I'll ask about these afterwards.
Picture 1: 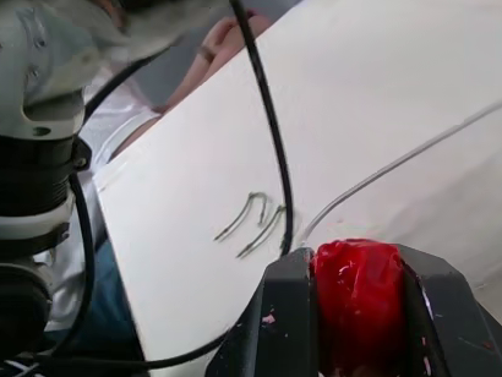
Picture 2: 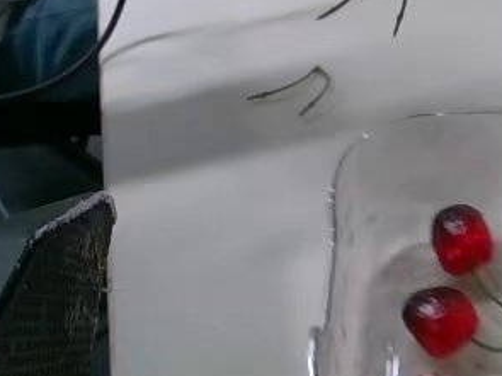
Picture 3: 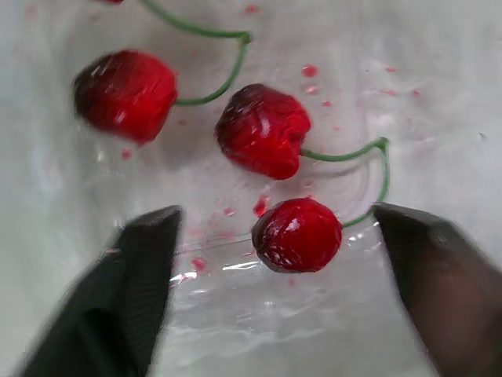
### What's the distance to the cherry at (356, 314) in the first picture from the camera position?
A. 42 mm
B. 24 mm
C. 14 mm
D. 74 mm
D

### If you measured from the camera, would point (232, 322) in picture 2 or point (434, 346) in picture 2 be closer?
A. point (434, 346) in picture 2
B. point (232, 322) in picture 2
A

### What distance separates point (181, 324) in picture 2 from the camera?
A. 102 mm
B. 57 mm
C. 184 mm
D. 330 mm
D

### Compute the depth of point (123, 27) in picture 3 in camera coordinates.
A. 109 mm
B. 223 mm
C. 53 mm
A

